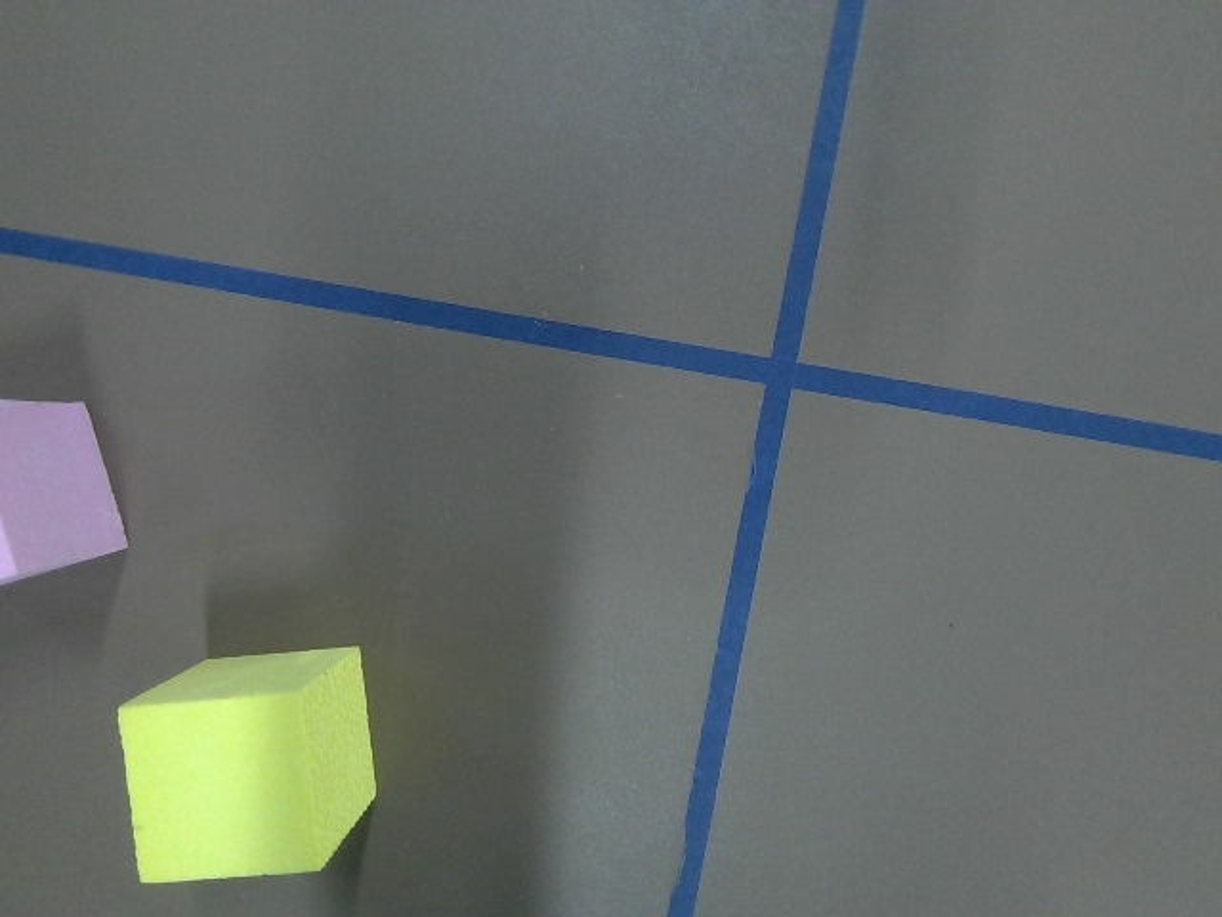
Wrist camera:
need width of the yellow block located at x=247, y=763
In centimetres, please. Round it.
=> Probably around 9 centimetres.
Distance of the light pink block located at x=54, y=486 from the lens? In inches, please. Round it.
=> 12 inches from the camera.
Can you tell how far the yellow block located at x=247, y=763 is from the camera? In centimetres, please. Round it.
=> Roughly 29 centimetres from the viewpoint.
